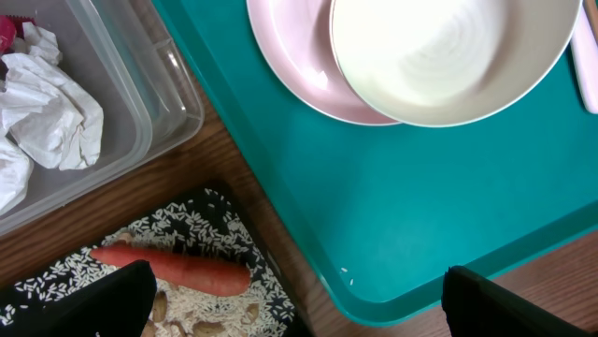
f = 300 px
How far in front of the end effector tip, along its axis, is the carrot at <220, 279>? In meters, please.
0.110 m.
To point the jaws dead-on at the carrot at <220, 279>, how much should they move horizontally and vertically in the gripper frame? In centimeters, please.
6.4 cm to the left, then 11.6 cm down.
